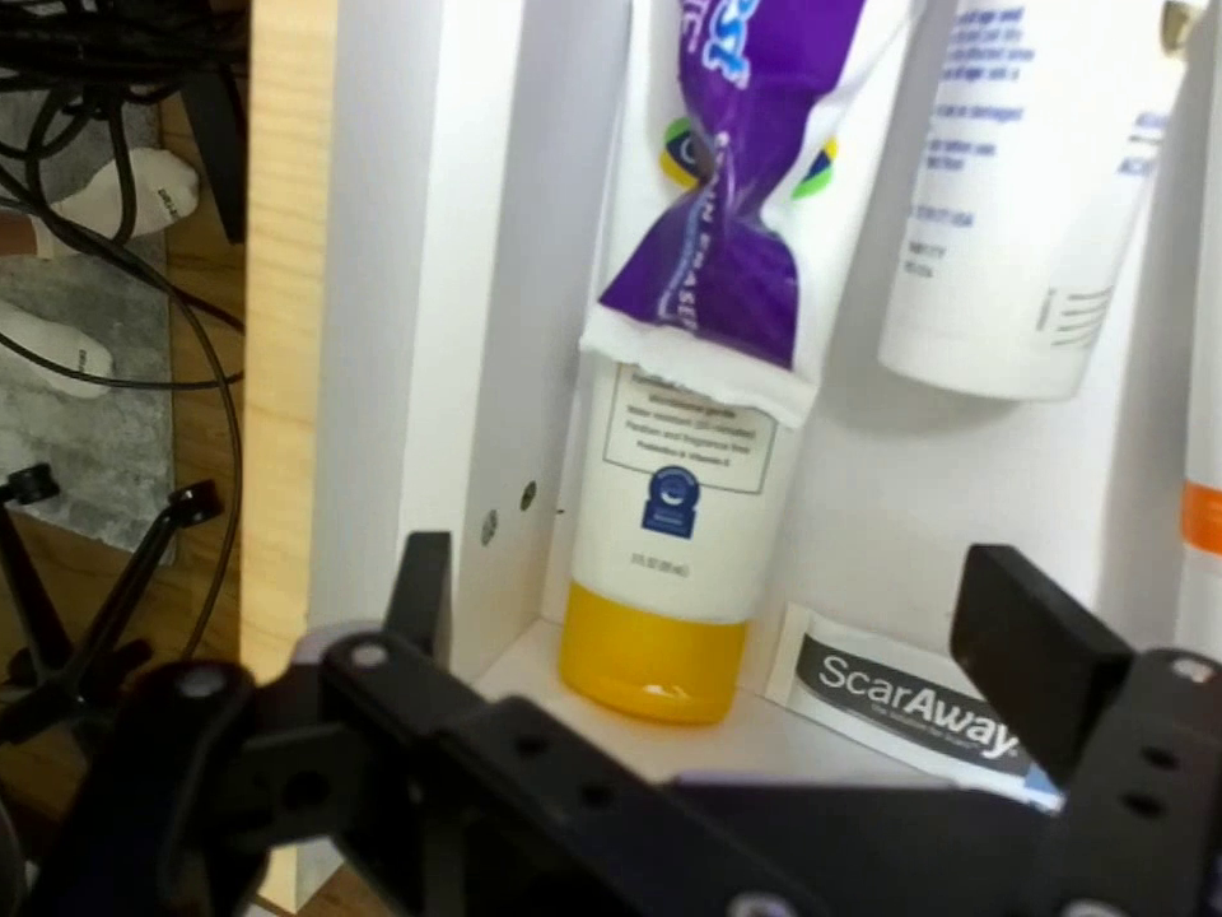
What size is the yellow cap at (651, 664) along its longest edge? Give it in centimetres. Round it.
Around 4 cm, longest side.
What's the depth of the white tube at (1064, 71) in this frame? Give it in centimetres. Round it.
15 cm.
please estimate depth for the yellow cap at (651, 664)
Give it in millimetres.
That's 221 mm.
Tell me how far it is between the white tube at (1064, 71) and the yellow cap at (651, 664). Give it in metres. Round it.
Best guess: 0.14 m.
